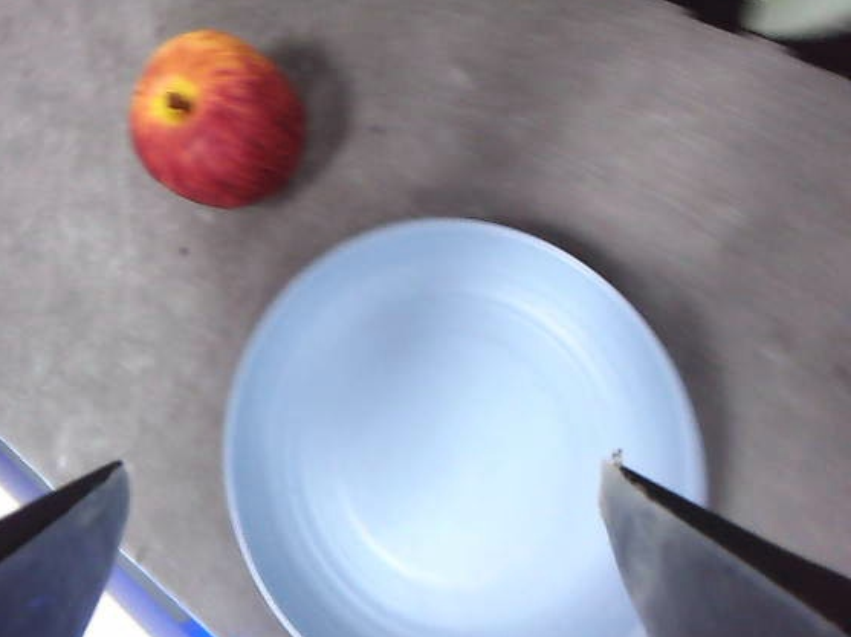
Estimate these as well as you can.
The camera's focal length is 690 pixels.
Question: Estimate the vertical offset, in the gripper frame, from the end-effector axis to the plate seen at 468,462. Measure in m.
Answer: down 0.085 m

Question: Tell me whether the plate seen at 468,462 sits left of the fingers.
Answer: no

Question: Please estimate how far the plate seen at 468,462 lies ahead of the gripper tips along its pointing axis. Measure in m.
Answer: 0.151 m

